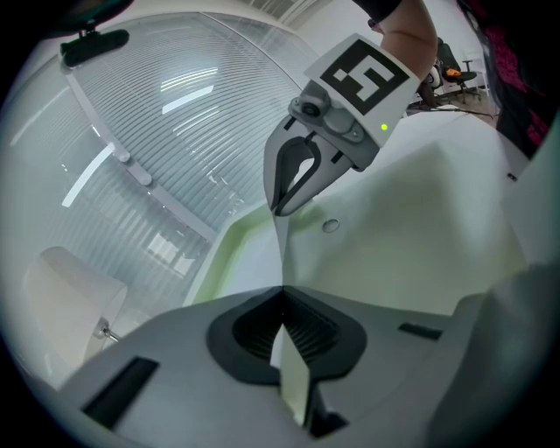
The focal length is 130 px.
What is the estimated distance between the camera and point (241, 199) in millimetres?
423

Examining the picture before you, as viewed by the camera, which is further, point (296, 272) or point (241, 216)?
point (241, 216)

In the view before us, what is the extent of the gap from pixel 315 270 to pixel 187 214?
12.96 inches

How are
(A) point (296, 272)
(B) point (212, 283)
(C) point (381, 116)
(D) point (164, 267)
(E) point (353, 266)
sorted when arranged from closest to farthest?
(C) point (381, 116) → (E) point (353, 266) → (A) point (296, 272) → (B) point (212, 283) → (D) point (164, 267)

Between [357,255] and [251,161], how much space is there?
0.455m

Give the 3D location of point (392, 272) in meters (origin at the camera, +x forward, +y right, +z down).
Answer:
(0.104, 0.108, 0.049)

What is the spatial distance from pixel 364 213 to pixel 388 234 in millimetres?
52

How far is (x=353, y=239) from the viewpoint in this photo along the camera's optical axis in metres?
0.160

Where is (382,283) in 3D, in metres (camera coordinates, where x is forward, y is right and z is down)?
(0.104, 0.097, 0.058)

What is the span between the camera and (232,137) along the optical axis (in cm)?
40.5

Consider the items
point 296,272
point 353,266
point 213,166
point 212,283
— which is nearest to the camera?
point 353,266

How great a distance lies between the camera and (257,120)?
471 mm

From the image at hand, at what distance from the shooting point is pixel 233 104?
403 mm

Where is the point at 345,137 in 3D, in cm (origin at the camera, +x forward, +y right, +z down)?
(10.5, 5.8, -8.1)

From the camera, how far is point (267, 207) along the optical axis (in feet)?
0.877

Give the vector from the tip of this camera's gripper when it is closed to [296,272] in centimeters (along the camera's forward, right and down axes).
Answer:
(6.4, 1.0, 1.4)

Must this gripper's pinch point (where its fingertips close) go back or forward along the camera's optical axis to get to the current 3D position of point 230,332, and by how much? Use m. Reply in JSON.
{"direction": "back", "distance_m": 0.067}

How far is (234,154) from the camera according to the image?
41.0cm

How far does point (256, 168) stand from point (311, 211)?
0.320 m

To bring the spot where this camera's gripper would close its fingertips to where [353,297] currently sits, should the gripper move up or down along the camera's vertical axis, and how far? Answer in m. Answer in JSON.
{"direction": "down", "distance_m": 0.020}

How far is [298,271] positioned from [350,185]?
0.184 meters

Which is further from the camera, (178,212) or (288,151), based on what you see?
(178,212)

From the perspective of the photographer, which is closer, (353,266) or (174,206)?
(353,266)

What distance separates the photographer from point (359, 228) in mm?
164

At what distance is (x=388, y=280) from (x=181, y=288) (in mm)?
440

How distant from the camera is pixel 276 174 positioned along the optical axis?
5.65 inches

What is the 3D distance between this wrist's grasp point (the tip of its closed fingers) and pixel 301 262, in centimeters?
7.4
